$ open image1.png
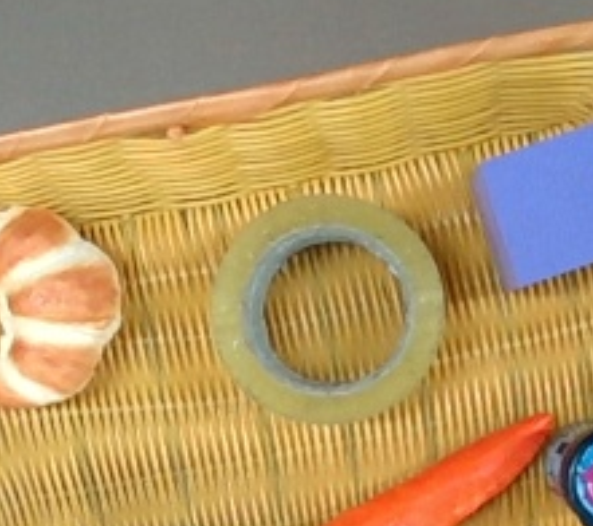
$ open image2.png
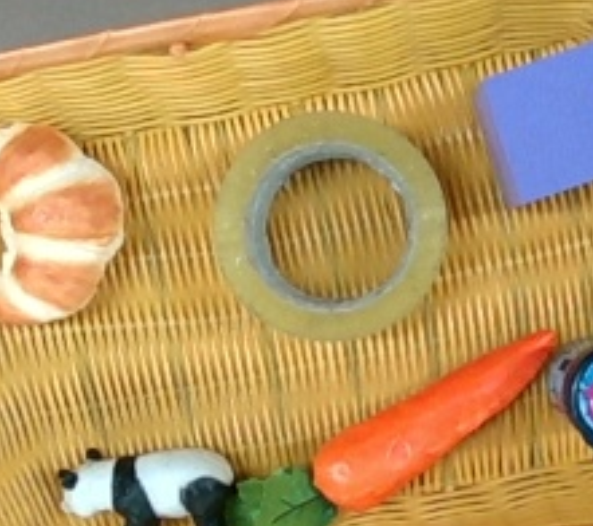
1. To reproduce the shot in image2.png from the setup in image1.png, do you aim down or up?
down
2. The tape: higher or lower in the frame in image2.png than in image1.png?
higher
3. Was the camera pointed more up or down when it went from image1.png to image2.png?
down
